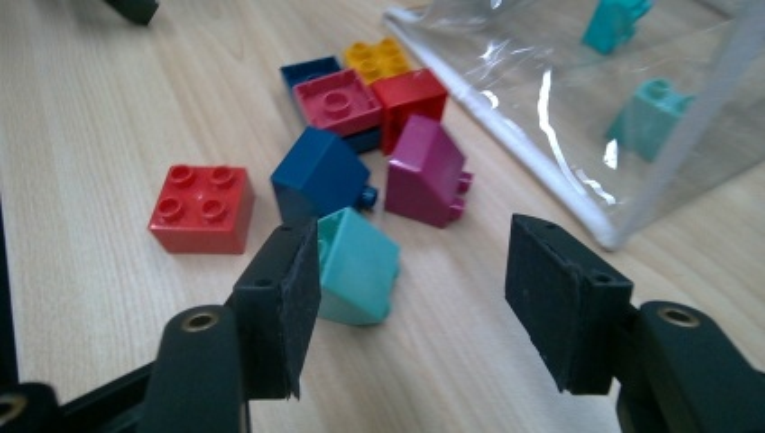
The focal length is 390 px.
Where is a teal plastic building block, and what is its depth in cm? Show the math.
Pixel: (358, 249)
Endpoints: (358, 213), (358, 323)
Size in the image = 323 − 213 = 110 px
Physical size ≈ 4.0 cm
Distance = focal length × physical size ÷ size in the image = 390 × 4.0 ÷ 110 = 14.2 cm
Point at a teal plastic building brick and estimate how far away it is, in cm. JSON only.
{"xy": [603, 24], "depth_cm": 24.6}
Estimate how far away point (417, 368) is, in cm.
14.1
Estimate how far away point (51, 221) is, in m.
0.165
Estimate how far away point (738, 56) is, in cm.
11.4
